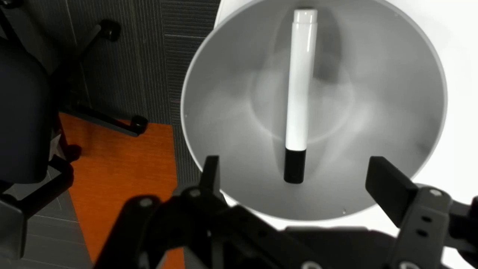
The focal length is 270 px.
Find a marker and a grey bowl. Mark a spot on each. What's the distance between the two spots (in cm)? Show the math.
Marker: pixel (300, 86), depth ≈ 20.8 cm
Grey bowl: pixel (228, 120), depth ≈ 22.9 cm
Difference in the image plane ≈ 6.1 cm
Depth difference = 22.9 − 20.8 = 2.1 cm
Total distance = √(difference in the image plane² + depth difference²) = √(6.1² + 2.1²) = 6.5 cm
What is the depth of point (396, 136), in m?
0.205
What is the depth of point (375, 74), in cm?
20.9
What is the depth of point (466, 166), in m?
0.243
